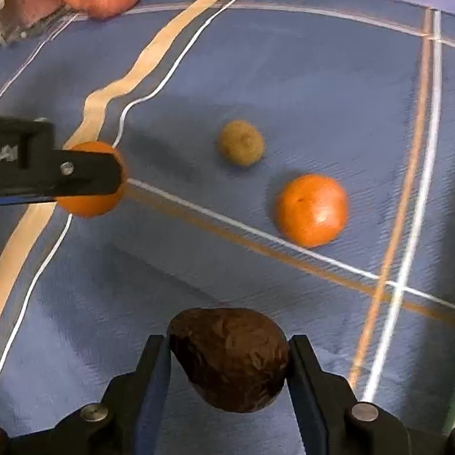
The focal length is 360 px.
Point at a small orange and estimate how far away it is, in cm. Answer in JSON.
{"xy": [312, 202], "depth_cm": 16.3}
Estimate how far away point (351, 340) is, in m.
0.16
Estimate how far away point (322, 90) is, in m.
0.22
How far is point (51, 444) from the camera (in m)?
0.06
